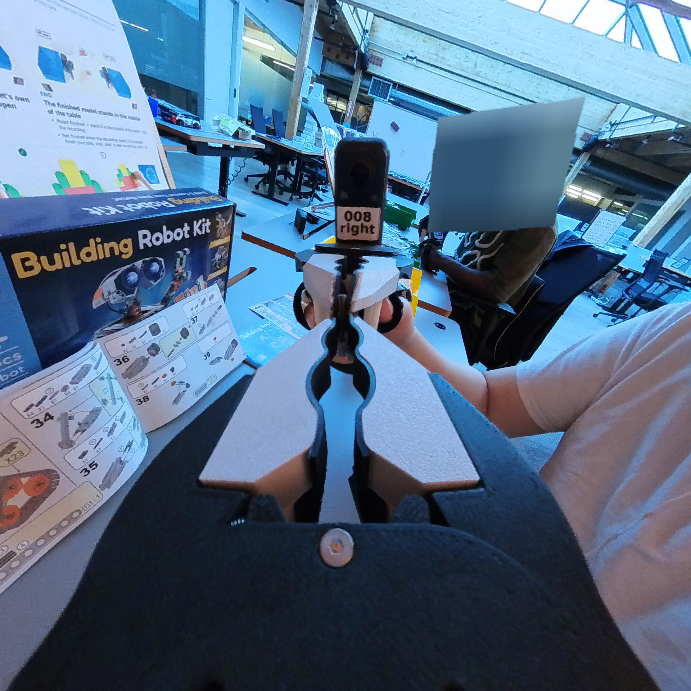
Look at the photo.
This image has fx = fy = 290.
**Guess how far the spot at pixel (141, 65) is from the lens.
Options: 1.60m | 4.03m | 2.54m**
4.03m

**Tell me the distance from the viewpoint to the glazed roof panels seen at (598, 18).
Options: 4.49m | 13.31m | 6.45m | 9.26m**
4.49m

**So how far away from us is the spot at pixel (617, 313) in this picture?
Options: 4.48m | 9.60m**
4.48m

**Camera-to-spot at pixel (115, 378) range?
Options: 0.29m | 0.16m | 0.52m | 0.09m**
0.29m

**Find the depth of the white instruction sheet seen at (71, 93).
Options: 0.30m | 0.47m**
0.30m

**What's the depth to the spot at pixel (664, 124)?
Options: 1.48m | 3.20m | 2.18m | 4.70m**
4.70m

